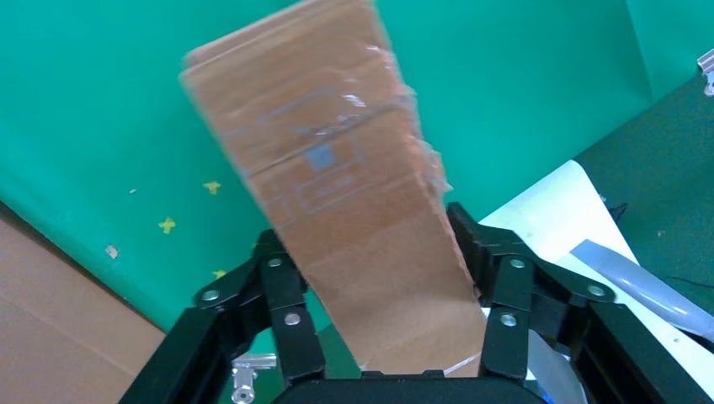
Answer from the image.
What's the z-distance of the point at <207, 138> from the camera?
29.8 centimeters.
